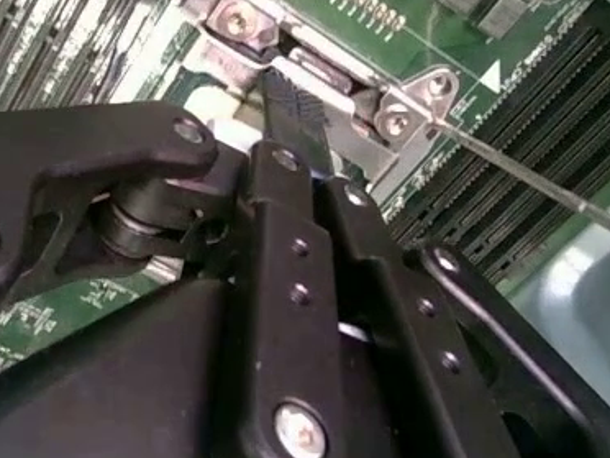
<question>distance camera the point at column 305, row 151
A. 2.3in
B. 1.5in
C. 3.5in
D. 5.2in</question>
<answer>D</answer>
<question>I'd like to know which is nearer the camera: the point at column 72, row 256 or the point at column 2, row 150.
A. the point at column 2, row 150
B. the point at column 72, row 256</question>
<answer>A</answer>
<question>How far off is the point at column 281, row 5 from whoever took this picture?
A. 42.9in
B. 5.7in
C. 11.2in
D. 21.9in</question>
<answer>B</answer>
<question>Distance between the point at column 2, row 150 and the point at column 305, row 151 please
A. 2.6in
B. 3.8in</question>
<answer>A</answer>
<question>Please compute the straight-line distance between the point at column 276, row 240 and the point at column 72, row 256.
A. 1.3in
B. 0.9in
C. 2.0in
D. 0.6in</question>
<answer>A</answer>
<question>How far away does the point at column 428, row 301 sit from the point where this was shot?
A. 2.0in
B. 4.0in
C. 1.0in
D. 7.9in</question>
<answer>B</answer>
